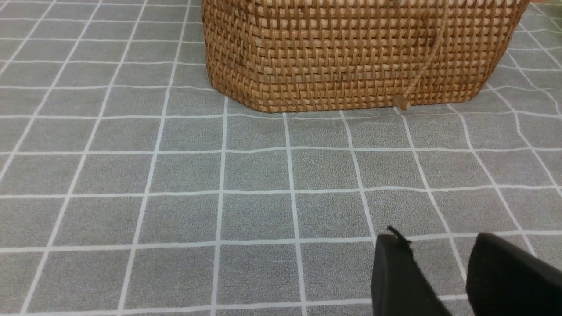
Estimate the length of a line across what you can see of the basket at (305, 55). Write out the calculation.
Physical span ≈ 24.5 cm
Opposite edges: (206, 56), (502, 56)
Apparent span = 502 - 206 = 296 px
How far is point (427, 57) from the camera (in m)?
0.311
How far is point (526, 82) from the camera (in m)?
0.378
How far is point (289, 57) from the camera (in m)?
0.296
